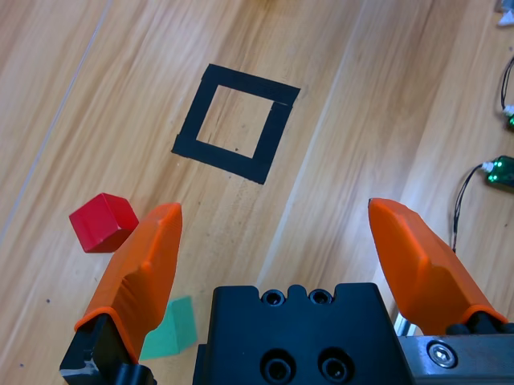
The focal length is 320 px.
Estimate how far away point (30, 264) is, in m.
0.333
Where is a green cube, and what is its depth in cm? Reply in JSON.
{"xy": [173, 329], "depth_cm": 25.1}
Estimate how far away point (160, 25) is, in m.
0.353
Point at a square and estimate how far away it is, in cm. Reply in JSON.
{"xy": [218, 157], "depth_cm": 31.2}
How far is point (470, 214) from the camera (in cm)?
26.0
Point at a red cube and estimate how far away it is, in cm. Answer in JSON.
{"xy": [103, 222], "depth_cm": 28.0}
